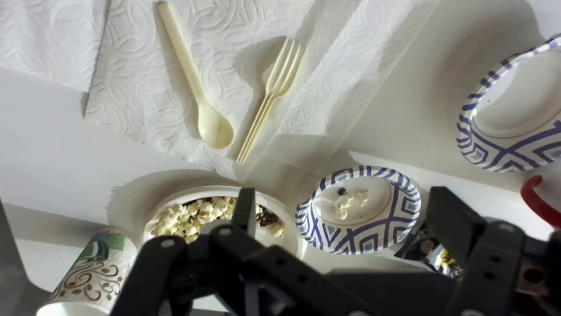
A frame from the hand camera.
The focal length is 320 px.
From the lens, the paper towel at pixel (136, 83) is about 31 cm away.
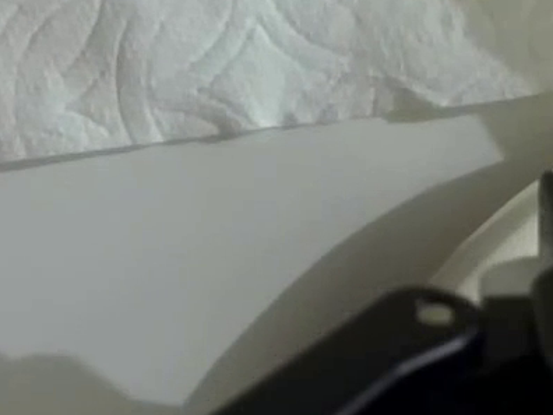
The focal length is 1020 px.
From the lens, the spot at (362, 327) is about 12 cm away.
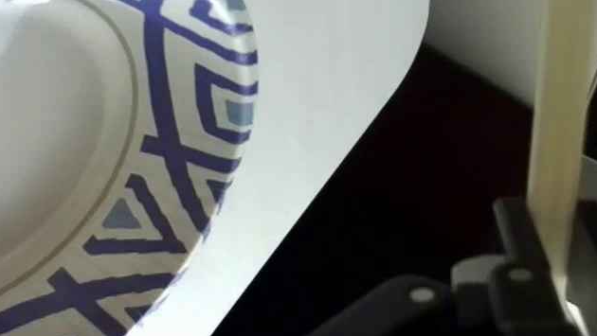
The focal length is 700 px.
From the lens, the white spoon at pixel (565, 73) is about 14 cm away.
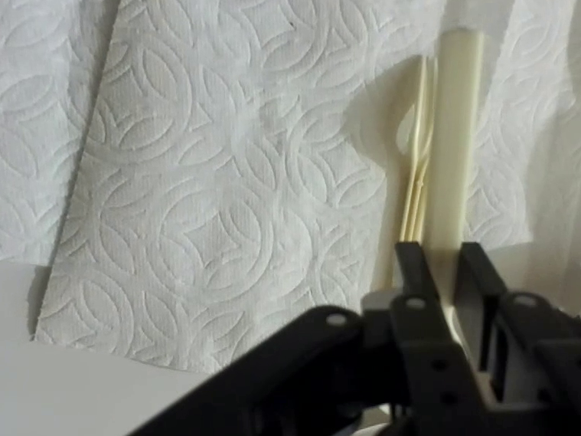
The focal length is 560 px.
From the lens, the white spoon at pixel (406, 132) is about 28 cm away.
